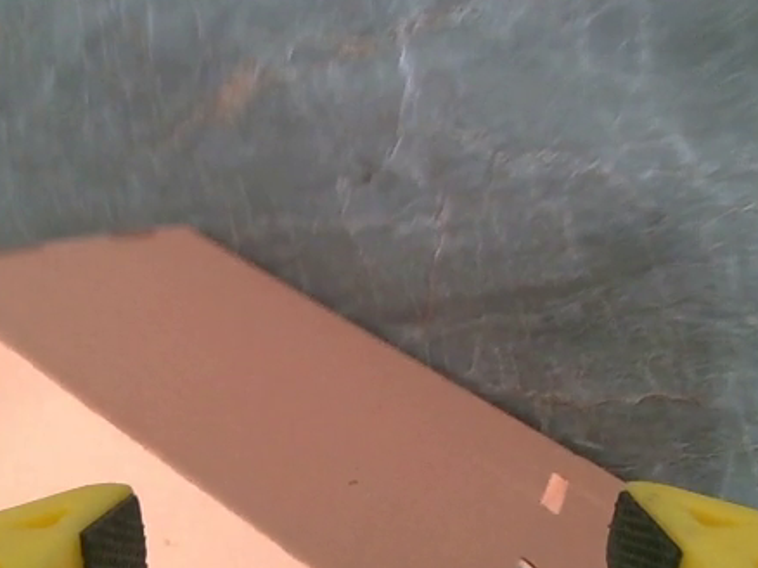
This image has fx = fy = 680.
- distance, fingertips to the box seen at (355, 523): 36 millimeters.
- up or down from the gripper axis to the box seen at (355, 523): Down.
